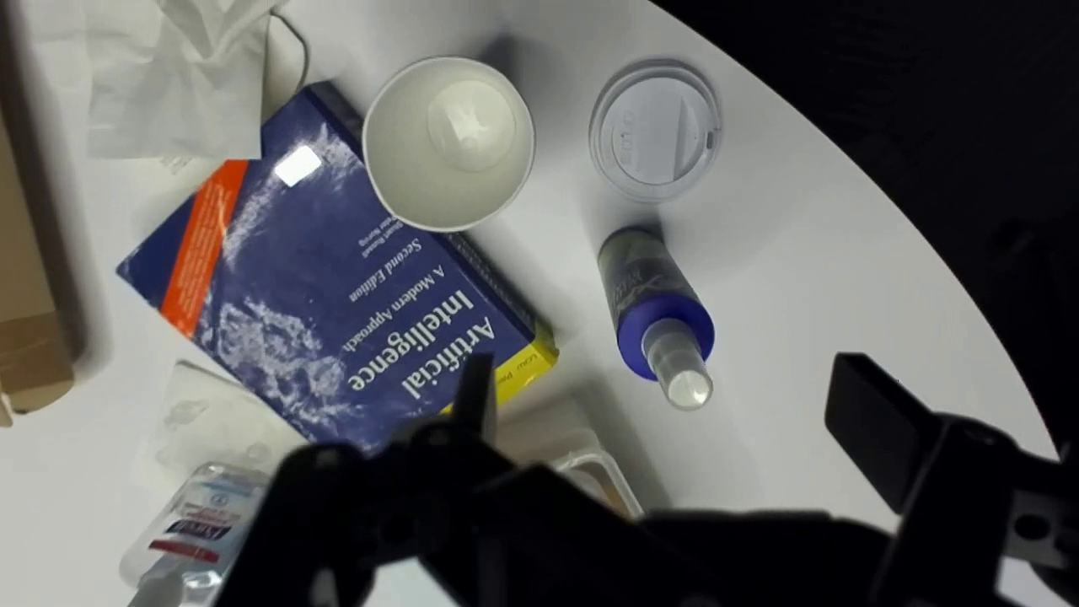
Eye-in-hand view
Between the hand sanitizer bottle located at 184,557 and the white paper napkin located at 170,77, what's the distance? 31.8 cm
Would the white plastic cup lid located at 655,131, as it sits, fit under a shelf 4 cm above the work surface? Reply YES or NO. YES
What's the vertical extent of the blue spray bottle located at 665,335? 19.5 cm
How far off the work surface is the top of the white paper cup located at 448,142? 10.6 cm
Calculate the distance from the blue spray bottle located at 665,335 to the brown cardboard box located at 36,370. 43.9 cm
